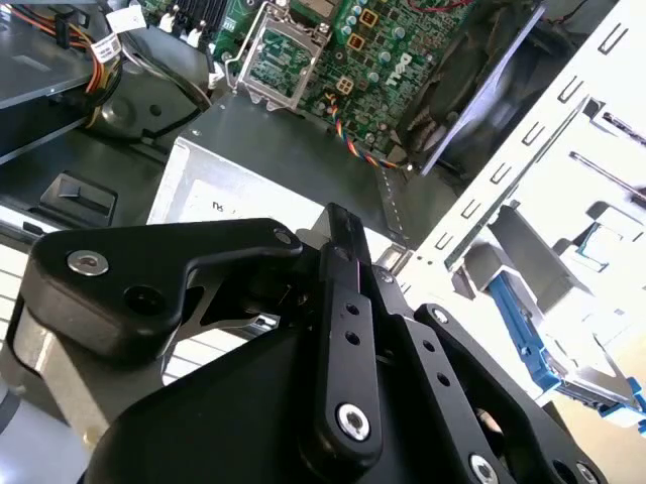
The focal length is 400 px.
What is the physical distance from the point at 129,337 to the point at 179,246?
0.089 ft

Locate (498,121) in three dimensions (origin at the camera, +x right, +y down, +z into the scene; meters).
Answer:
(0.085, -0.058, 0.192)

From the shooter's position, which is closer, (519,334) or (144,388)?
(144,388)

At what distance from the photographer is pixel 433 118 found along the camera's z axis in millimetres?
227

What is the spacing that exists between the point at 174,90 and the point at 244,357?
317 mm

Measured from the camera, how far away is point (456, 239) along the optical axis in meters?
0.211

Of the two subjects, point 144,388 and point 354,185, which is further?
point 354,185

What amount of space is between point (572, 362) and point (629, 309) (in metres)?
0.211

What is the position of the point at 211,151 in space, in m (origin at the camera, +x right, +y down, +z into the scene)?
(-0.057, -0.046, 0.205)

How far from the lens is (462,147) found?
203 mm

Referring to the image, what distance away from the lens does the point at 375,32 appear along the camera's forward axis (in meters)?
0.301

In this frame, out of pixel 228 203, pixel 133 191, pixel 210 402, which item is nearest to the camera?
pixel 210 402

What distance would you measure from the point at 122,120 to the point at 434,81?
0.855 feet

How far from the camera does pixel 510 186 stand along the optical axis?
196 millimetres

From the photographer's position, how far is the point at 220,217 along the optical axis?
8.82 inches

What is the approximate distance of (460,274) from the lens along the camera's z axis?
12.98 inches

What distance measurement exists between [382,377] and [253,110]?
0.245m

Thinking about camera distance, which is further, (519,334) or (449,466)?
(519,334)

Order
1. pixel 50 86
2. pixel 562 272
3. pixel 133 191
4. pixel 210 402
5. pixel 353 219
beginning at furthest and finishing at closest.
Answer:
pixel 133 191 > pixel 562 272 > pixel 50 86 > pixel 353 219 > pixel 210 402

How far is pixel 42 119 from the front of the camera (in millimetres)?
256

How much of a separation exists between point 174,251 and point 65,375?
30mm

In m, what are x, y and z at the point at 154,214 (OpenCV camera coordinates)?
(-0.094, -0.015, 0.224)

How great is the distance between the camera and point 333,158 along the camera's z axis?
294mm
